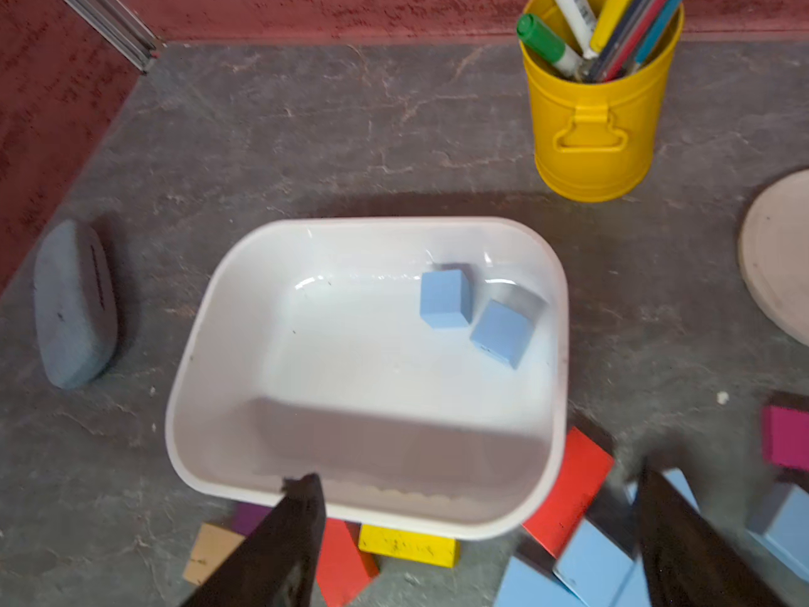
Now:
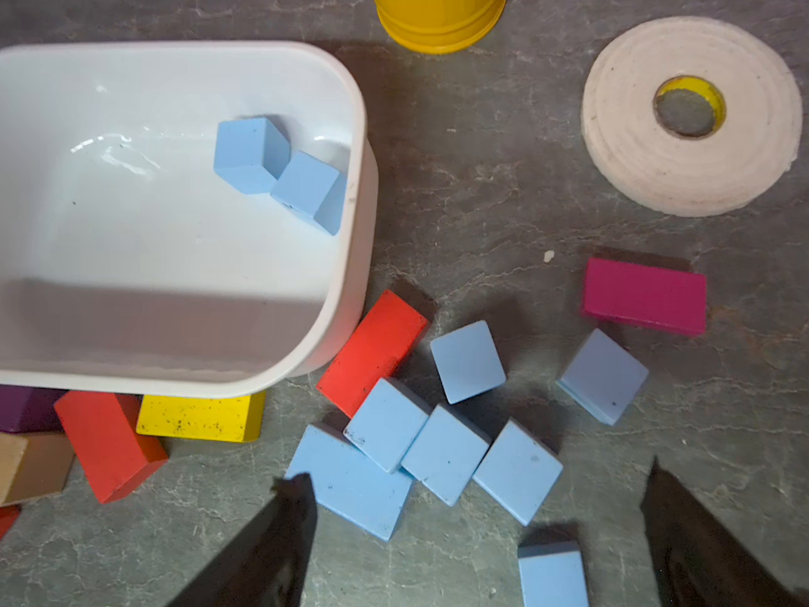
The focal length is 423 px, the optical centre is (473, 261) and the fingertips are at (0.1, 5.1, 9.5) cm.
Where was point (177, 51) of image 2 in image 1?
[399, 225]
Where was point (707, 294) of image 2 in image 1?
out of view
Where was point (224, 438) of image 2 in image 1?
[435, 562]
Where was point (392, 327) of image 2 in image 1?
[583, 465]
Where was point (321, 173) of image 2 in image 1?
[514, 322]
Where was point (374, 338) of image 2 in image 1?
[569, 475]
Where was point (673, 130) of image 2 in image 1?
out of view
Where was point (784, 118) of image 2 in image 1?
out of view
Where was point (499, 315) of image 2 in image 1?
[679, 456]
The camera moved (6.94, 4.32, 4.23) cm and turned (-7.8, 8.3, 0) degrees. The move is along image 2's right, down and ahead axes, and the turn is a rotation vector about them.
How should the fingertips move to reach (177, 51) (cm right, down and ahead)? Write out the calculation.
Match in image 1: (399, 225)
Lens distortion: small
With the camera's turn undone = (399, 225) rotated by (7.8, -8.3, 0) degrees = (331, 163)
Shift in x = 331 - 177 = 154 px
Pixels from centre = 331 - 473 = -142 px
Depth = (focal length * move right - pixels from centre * move ahead) / shift = (423 * 6.94 - (-142) * 4.23) / 154 = (2935.62 - (-600.66)) / 154 = 3536.28 / 154 = 23.0 cm
Right of the camera: about -16.2 cm
Down from the camera: about -10.7 cm
Offset = (right, down, depth) - fingertips = (-16.2, -10.7, 23.0) - (0.1, 5.1, 9.5) = (-16.3, -15.8, 13.5) cm
Between the fingers? no
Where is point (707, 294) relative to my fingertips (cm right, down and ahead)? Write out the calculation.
Match in image 1: out of view, so can't triangulate
Depth: about 23.0 cm
Right of the camera: about 12.7 cm
Down from the camera: about 1.6 cm
Offset = (right, down, depth) - fingertips = (12.7, 1.6, 23.0) - (0.1, 5.1, 9.5) = (12.6, -3.5, 13.5) cm
Between the fingers? no
